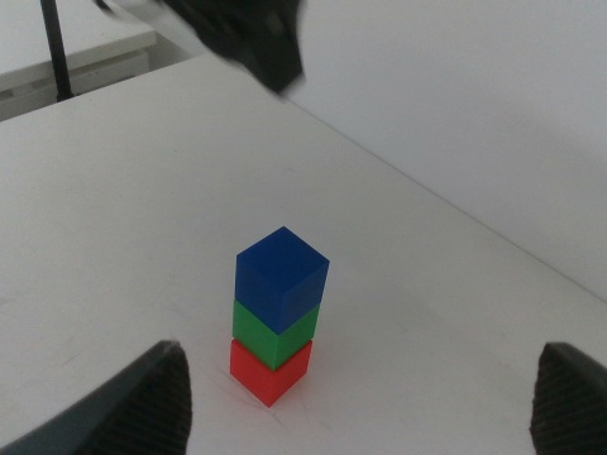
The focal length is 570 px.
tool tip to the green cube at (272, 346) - 13 inches
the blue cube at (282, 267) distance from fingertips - 12 inches
